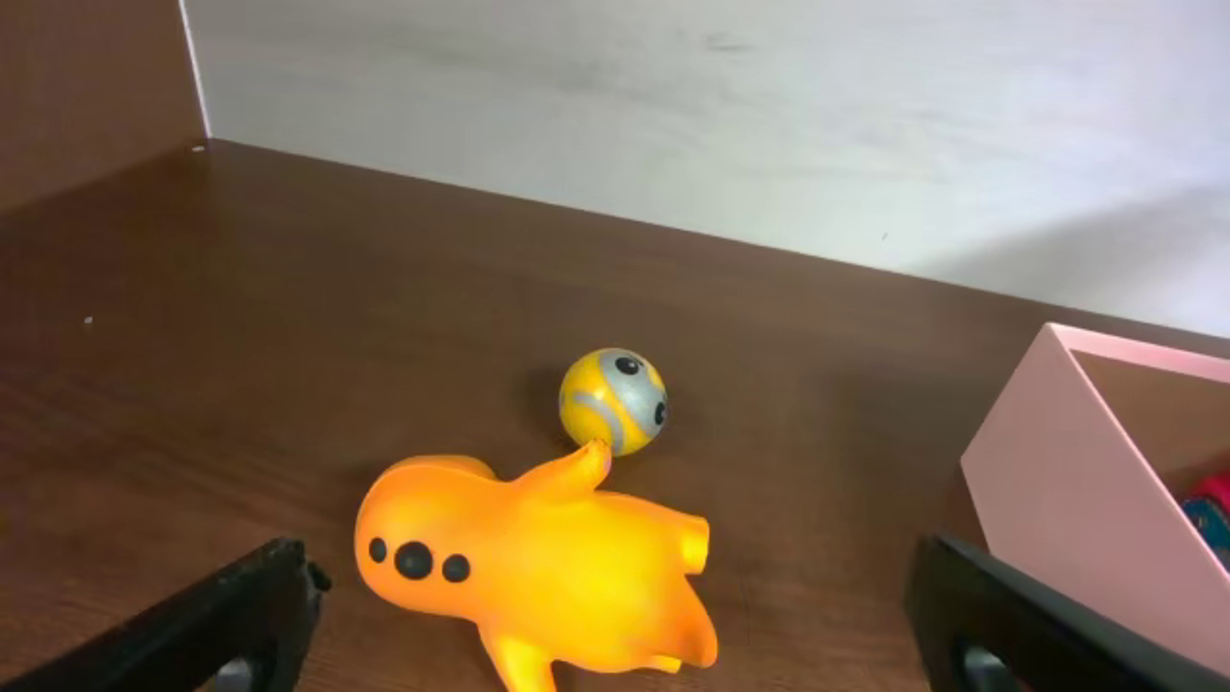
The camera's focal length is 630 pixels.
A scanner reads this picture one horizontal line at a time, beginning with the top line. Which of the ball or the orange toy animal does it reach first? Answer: the ball
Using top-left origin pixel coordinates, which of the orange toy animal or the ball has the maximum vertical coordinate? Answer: the orange toy animal
